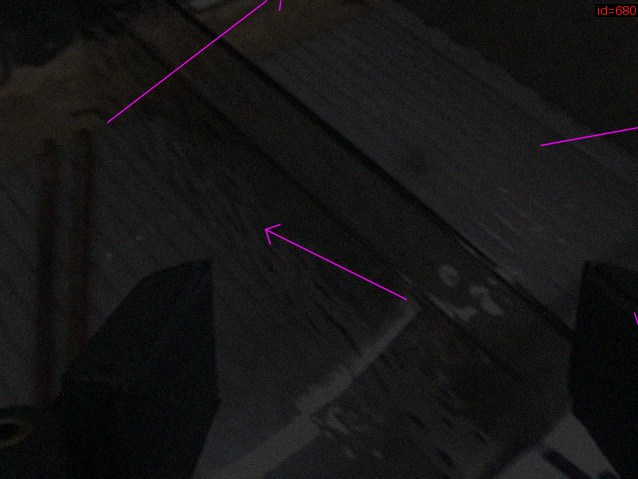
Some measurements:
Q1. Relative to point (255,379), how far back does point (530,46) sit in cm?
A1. ~8.7 cm

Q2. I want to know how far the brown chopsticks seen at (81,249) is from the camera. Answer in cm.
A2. ~27.0 cm

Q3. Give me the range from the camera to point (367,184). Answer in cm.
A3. ~20.9 cm

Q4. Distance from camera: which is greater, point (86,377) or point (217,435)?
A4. point (217,435)

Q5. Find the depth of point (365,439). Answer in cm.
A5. ~22.4 cm

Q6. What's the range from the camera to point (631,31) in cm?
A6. ~27.4 cm

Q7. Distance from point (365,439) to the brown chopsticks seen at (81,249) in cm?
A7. ~14.0 cm

